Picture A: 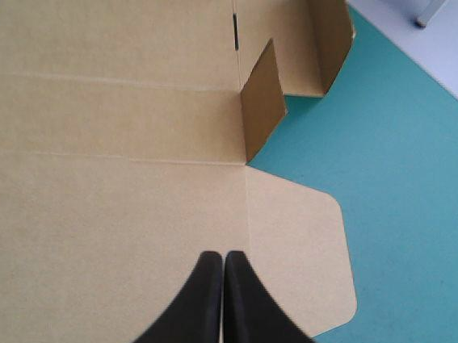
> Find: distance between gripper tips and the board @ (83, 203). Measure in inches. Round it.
approx. 11 inches
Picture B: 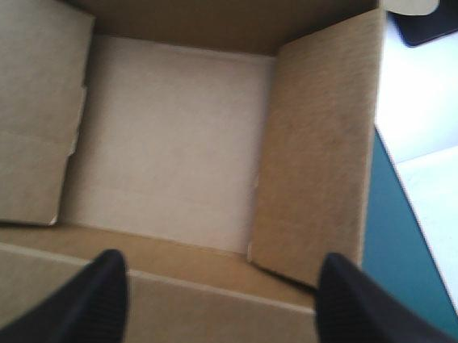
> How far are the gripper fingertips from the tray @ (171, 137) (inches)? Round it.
approx. 10 inches
